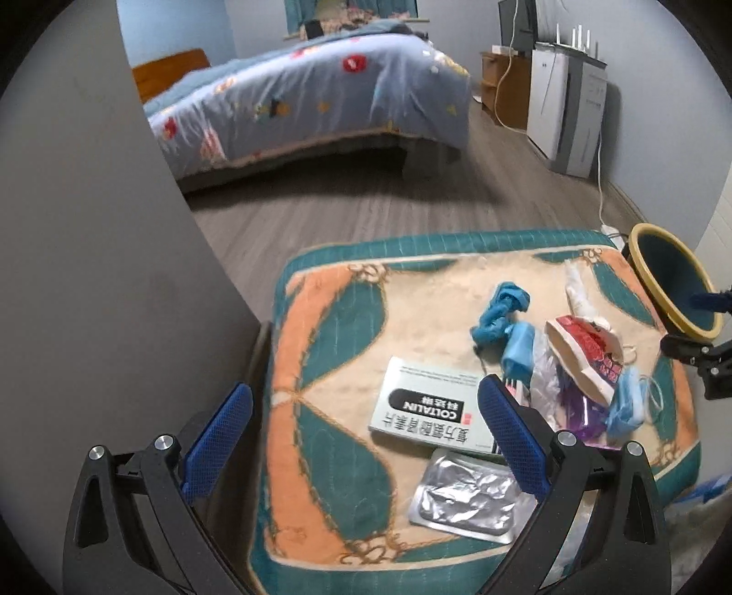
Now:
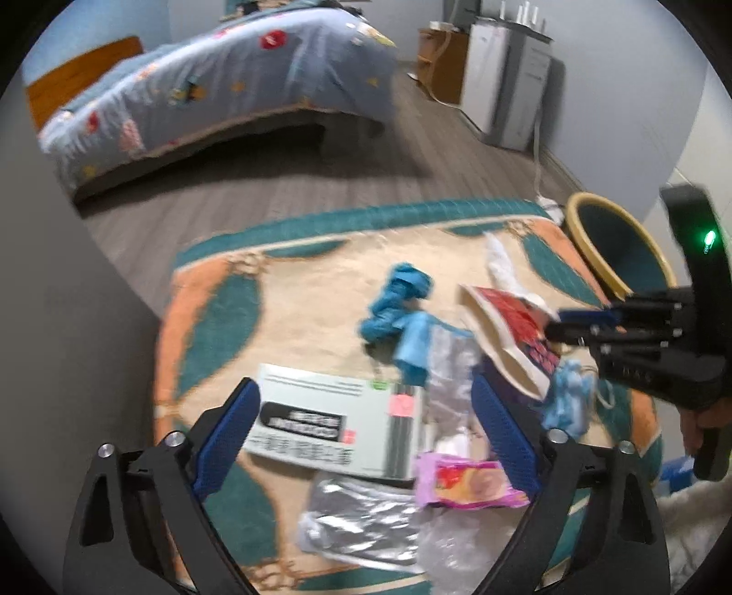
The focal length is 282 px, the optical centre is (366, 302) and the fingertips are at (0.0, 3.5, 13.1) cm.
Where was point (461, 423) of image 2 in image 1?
[549, 412]
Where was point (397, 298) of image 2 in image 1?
[506, 309]
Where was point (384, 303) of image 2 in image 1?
[497, 313]
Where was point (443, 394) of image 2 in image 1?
[543, 383]
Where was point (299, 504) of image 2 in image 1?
[416, 479]
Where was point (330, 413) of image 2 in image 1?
[451, 399]
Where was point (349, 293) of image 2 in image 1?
[459, 304]
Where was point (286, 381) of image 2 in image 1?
[415, 372]
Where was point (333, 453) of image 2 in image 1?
[452, 432]
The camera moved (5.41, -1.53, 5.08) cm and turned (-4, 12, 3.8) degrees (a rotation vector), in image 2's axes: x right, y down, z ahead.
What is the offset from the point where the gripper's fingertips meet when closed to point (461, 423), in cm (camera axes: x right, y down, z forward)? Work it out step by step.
Same point in image 1: (549, 412)
Lens distortion: too large to triangulate
Depth ≈ 19.9 cm
Right of the camera ≈ 7.5 cm
Down from the camera ≈ 9.6 cm
Offset = (right, down, depth) − fingertips = (7.5, 9.6, 19.9) − (0.0, 3.5, 13.1) = (7.5, 6.1, 6.8) cm
Between the fingers? no
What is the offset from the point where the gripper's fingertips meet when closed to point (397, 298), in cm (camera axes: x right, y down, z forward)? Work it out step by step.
Same point in image 1: (506, 309)
Lens distortion: too large to triangulate
Depth ≈ 21.5 cm
Right of the camera = (x − centre x) × depth / focal length = (397 − 366) × 21.5 / 282 = 2.4 cm
Down from the camera = (y − centre y) × depth / focal length = (298 − 302) × 21.5 / 282 = -0.3 cm
Offset = (right, down, depth) − fingertips = (2.4, -0.3, 21.5) − (0.0, 3.5, 13.1) = (2.4, -3.8, 8.4) cm
Between the fingers? no
